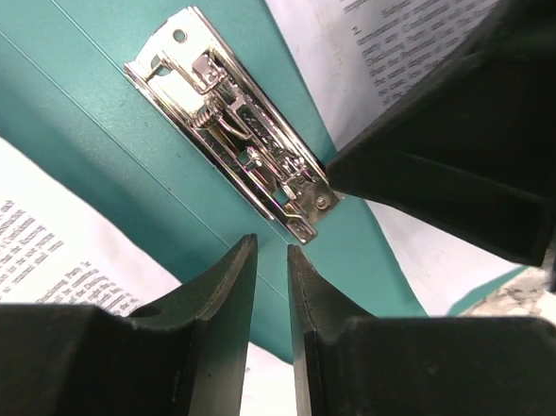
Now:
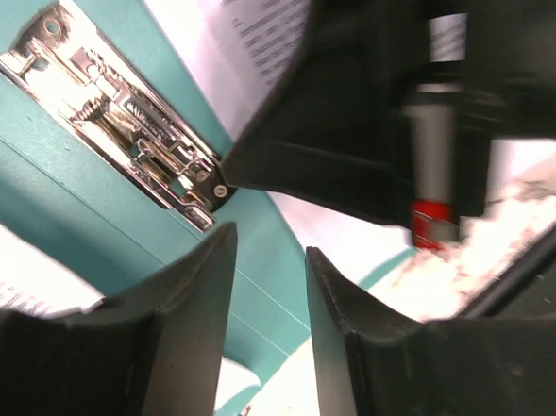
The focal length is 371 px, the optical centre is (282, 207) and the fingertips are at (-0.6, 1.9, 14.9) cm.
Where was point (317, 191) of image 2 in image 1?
[436, 211]
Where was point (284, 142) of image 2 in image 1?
[410, 154]
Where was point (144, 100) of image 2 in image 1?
[257, 108]
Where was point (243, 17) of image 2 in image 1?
[362, 25]
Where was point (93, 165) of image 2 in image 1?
[200, 170]
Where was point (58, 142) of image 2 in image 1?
[171, 148]
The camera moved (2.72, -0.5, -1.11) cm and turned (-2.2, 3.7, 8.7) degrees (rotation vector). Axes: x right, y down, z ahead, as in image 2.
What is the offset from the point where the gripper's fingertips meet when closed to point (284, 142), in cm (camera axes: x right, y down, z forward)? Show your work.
Match in image 1: (410, 154)
Lens distortion: small
Without the rotation = (410, 154) rotated by (2.2, -3.7, -8.7) degrees = (374, 124)
Parallax in x = 374 - 284 = 90 px
Pixels from centre = 374 - 282 = 92 px
Depth = (focal length × move right - pixels from centre × move ahead) / parallax = (371 × 2.72 - 92 × (-1.11)) / 90 = (1009.12 - (-102.12)) / 90 = 1111.24 / 90 = 12.3 cm
Right of the camera = (x - centre x) × depth / focal length = (284 - 282) × 12.3 / 371 = 0.1 cm
Down from the camera = (y - centre y) × depth / focal length = (142 - 207) × 12.3 / 371 = -2.2 cm
Offset = (right, down, depth) - fingertips = (0.1, -2.2, 12.3) - (-0.6, 1.9, 14.9) = (0.7, -4.1, -2.6) cm
Would closing now pinch that exact spot? no
